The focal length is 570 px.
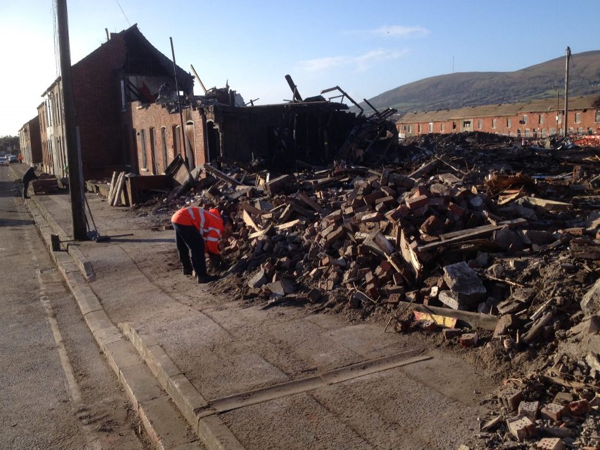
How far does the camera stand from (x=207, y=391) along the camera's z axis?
17.0 ft

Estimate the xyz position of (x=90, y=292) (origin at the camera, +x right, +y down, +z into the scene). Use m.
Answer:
(-3.61, 1.15, 9.74)

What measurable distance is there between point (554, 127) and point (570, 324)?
66.0 meters

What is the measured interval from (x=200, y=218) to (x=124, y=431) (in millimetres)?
4989

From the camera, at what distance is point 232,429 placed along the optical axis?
4.47 m

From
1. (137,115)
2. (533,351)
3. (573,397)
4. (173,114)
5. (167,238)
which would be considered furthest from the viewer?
(137,115)

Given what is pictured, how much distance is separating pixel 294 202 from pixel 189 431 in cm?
699

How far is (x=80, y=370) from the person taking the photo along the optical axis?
6.60 m

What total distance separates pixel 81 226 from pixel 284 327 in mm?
9307

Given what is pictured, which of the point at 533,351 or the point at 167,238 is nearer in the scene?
the point at 533,351

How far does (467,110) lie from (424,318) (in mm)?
73265

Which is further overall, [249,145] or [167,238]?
[249,145]

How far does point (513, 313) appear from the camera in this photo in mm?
5596

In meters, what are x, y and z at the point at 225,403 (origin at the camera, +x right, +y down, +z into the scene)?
(-0.65, 1.57, 4.94)

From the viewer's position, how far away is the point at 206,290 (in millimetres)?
9122

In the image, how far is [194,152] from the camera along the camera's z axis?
2290cm

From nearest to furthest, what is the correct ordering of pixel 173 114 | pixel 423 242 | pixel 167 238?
pixel 423 242
pixel 167 238
pixel 173 114

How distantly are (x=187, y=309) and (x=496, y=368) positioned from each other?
452 cm

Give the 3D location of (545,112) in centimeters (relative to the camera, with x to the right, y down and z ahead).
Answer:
(2830, -1305, 6525)

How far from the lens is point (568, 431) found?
3.87 meters

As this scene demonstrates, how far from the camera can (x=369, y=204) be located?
9264mm

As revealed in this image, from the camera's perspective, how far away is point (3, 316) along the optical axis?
8.87 meters

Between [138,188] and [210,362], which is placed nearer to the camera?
[210,362]
